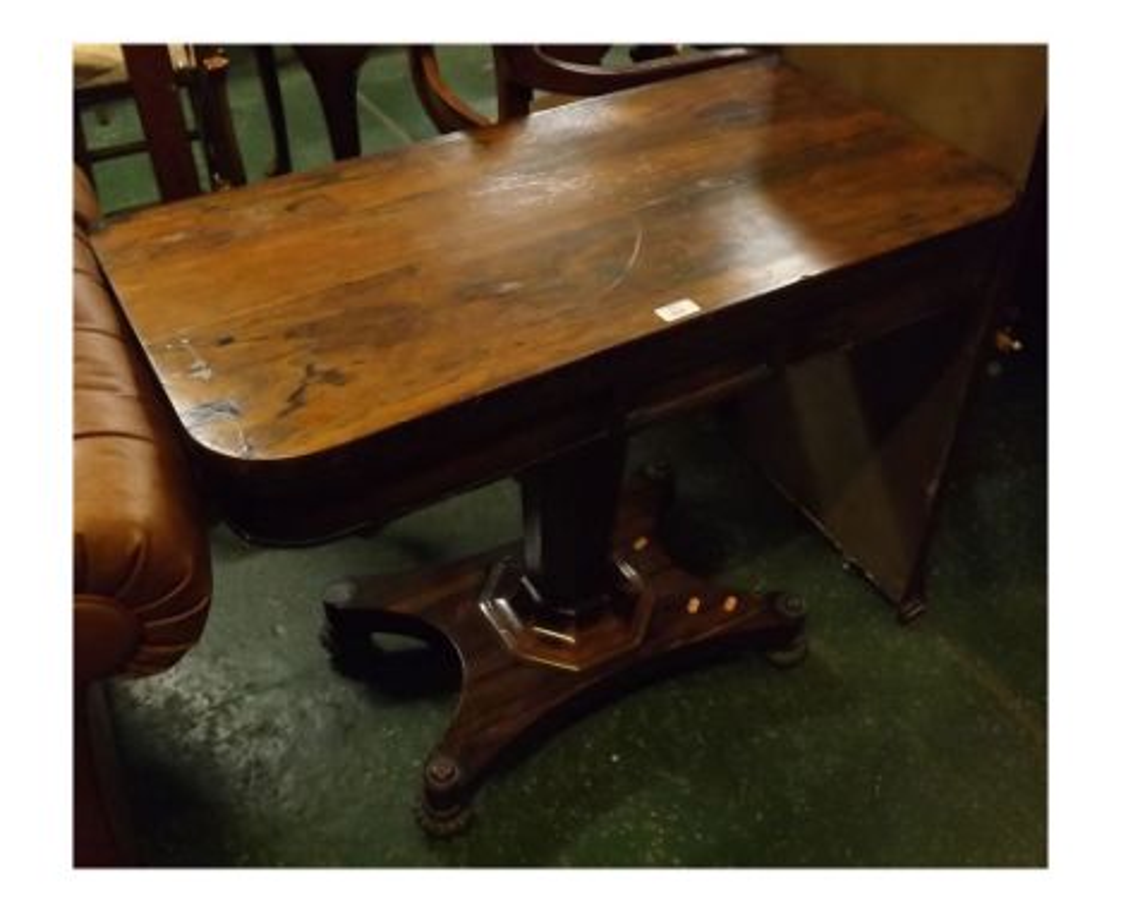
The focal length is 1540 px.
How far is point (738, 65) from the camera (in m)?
1.872
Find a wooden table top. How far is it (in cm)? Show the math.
Location: (518, 252)
Edges: (144, 346), (992, 173)
Span in pixels = √((992 − 144)² + (346 − 173)²) = 865 px
Real span ≈ 85.8 cm
Depth = focal length × real span ÷ span in pixels = 1540 × 85.8 ÷ 865 = 152.8 cm
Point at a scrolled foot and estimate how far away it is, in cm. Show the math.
Location: (444, 798)
Edges: (441, 755), (444, 837)
Span in pixels = √((444 − 441)² + (837 − 755)²) = 82 px
Real span ≈ 9.3 cm
Depth = focal length × real span ÷ span in pixels = 1540 × 9.3 ÷ 82 = 174.7 cm
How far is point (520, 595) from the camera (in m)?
1.906
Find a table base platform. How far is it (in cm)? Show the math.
Location: (549, 643)
Edges: (343, 671), (794, 600)
Span in pixels = √((794 − 343)² + (671 − 600)²) = 457 px
Real span ≈ 56.3 cm
Depth = focal length × real span ÷ span in pixels = 1540 × 56.3 ÷ 457 = 189.7 cm
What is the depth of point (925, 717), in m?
1.916
